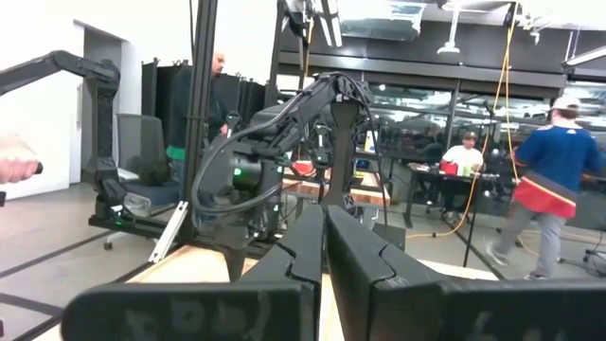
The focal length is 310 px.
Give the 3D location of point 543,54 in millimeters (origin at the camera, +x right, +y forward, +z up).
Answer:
(3031, 3790, 1427)

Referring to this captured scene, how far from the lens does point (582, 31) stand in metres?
3.682

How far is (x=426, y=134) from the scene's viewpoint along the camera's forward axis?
13.667ft

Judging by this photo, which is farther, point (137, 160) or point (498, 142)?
point (498, 142)

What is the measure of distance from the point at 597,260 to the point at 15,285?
5153 mm

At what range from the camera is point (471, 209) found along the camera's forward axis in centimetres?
389.9

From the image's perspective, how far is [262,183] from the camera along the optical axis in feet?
1.384

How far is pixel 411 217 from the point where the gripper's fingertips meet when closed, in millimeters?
4505

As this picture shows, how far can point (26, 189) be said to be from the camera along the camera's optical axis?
11.352ft

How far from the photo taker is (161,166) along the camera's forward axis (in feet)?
8.918

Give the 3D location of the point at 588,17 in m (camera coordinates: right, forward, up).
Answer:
(3.267, 3.459, 1.713)

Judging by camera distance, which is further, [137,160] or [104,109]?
[137,160]

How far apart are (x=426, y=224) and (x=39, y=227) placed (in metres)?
4.315

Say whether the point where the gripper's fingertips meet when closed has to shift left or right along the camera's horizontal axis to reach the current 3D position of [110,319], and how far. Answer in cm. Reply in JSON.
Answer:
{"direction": "left", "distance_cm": 3.2}

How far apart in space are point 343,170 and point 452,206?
4008 millimetres

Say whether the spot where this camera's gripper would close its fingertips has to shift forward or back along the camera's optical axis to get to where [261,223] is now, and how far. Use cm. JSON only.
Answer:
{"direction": "forward", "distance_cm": 30.8}

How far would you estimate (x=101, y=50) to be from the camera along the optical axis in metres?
3.872

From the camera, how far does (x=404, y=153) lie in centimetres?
423.4

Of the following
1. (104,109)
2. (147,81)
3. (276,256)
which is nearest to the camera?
(276,256)

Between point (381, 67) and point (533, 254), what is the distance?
2.863m

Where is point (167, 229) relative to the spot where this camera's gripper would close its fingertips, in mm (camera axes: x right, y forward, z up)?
(-315, 594, -120)

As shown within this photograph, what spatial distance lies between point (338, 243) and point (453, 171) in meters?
4.255

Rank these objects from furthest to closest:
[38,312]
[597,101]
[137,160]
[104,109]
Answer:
[597,101]
[137,160]
[38,312]
[104,109]

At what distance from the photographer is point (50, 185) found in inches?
145.48

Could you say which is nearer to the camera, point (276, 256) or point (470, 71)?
point (276, 256)

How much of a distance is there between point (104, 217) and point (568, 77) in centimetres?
503.3

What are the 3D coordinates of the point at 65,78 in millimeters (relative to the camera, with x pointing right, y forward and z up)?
(-2826, 3677, 1098)
